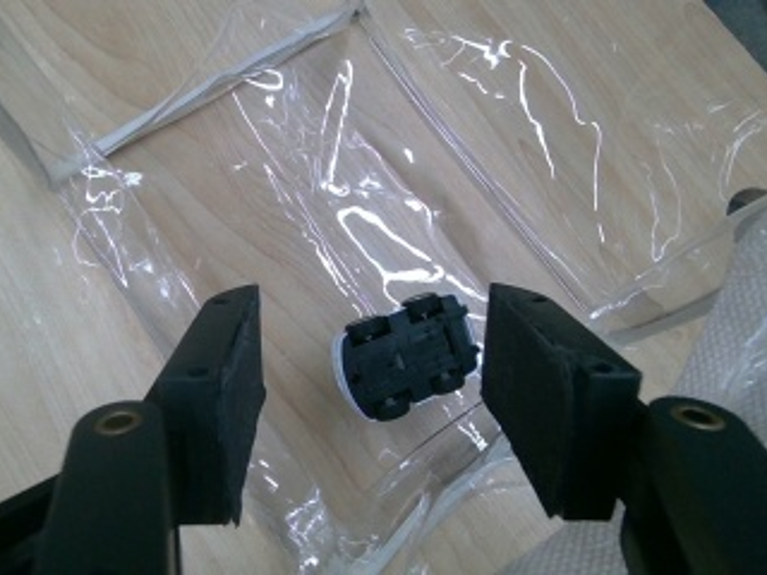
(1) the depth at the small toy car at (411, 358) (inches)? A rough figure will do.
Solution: 8 in.
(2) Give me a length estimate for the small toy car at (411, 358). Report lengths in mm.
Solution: 57 mm.
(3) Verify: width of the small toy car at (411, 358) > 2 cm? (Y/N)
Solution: Y.
